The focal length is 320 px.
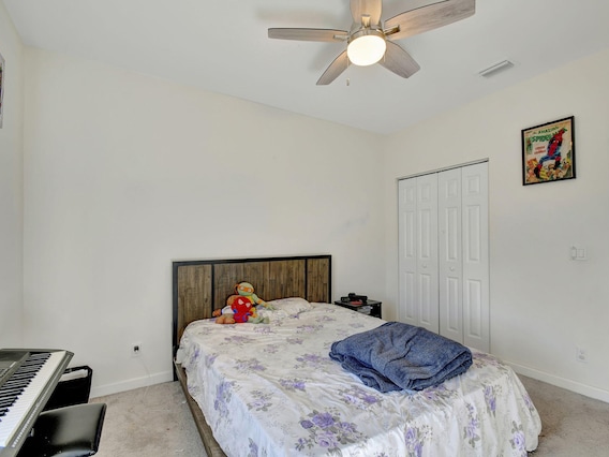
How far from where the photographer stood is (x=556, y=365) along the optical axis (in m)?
2.68

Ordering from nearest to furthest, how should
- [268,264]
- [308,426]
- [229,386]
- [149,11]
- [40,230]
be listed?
1. [308,426]
2. [229,386]
3. [149,11]
4. [40,230]
5. [268,264]

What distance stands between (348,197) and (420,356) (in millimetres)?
2637

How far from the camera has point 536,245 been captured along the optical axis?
2.82 metres

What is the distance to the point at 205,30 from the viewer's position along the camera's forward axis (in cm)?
224

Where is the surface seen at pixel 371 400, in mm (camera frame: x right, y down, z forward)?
(306, 781, 1439)

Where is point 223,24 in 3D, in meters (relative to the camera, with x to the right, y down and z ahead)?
(-0.54, -1.38, 2.17)

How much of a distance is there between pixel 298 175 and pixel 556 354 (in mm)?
3002

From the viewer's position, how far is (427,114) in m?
3.67

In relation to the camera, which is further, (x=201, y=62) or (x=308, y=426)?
(x=201, y=62)

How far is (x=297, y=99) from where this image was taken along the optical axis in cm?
331

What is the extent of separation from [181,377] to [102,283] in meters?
1.00

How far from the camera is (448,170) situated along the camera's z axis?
3.61m

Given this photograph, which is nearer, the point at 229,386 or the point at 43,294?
the point at 229,386

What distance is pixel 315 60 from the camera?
2.57m

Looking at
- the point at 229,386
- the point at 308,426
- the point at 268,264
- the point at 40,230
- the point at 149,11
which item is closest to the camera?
the point at 308,426

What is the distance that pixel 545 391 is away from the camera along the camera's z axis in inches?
102

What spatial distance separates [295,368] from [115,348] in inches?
69.3

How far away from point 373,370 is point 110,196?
8.02ft

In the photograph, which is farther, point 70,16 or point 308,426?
point 70,16

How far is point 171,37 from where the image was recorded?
7.62 ft

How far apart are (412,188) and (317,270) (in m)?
1.63

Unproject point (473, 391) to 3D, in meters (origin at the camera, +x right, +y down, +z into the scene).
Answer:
(0.83, 0.80, 1.53)
